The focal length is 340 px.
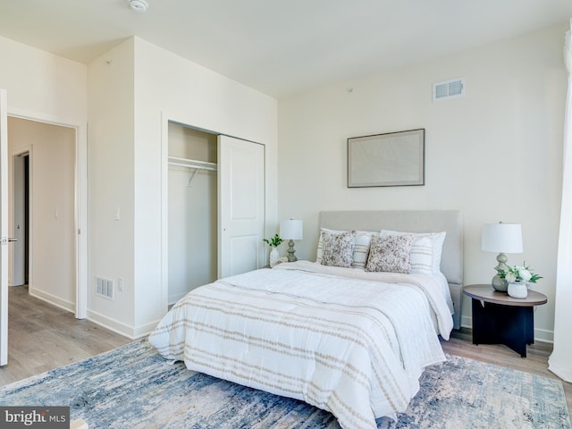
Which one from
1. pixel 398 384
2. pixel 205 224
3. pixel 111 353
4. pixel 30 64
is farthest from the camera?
pixel 205 224

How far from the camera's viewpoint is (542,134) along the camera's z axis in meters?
2.98

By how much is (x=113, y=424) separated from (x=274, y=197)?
3351 mm

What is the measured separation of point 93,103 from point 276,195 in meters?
2.45

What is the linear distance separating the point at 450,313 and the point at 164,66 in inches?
143

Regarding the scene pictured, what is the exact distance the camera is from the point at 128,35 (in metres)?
3.07

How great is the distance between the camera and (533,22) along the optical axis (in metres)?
2.87

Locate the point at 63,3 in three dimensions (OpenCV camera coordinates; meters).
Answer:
(-1.71, -1.62, 2.57)

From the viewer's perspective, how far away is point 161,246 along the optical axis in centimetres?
332

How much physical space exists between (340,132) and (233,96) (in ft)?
4.57

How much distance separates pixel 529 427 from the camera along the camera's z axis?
1.79 m

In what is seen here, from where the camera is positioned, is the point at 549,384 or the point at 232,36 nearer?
the point at 549,384

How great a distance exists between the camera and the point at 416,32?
3.00 meters

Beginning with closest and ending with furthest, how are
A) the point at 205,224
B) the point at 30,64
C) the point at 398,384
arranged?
the point at 398,384 → the point at 30,64 → the point at 205,224

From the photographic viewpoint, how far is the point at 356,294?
2365 millimetres

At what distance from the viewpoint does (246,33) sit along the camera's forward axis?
3.03 m

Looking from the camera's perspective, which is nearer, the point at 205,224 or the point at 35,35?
the point at 35,35

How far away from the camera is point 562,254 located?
255 cm

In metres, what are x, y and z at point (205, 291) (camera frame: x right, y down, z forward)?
(-0.59, 0.57, 2.46)

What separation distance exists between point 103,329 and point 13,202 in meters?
3.20

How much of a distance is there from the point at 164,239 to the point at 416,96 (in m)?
3.07

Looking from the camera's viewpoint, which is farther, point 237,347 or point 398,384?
point 237,347

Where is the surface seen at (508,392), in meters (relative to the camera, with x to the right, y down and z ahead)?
(1.42, 1.14, 2.14)
